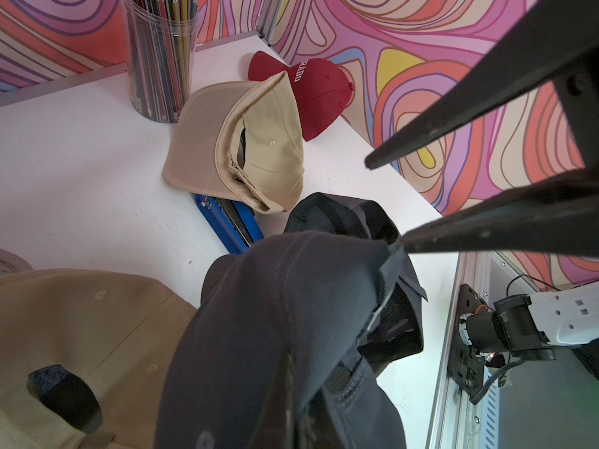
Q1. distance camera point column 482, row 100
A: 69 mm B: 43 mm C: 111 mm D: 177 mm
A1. A

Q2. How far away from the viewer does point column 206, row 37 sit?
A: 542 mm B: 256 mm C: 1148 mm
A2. A

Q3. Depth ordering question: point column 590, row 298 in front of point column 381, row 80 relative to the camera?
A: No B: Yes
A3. B

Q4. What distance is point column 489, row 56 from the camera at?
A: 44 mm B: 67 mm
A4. B

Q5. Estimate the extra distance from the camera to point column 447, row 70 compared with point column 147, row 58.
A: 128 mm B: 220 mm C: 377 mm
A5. B

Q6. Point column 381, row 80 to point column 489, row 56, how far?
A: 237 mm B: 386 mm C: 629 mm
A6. C

